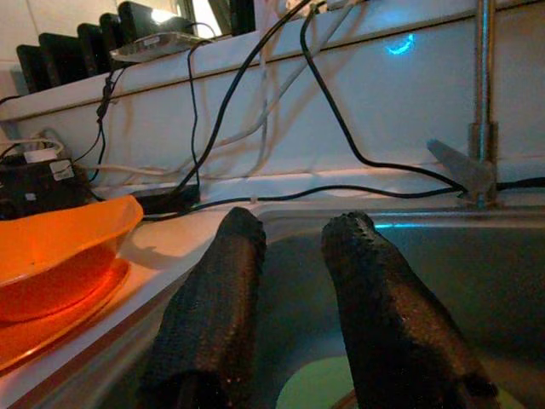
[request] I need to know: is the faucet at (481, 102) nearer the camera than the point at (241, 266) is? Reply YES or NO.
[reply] NO
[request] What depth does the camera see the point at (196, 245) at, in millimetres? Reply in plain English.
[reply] In this image, the depth of the point at (196, 245) is roughly 397 millimetres.
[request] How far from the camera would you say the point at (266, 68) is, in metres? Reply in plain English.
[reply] From the viewpoint of this photo, the point at (266, 68) is 0.432 metres away.
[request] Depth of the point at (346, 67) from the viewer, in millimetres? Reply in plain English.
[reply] The estimated depth of the point at (346, 67) from the camera is 419 millimetres.
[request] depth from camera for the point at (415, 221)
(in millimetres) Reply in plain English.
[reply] The point at (415, 221) lies at roughly 367 millimetres from the camera.
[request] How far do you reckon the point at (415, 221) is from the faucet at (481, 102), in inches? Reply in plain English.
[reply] The estimated distance from the faucet at (481, 102) to the point at (415, 221) is 5.4 inches.
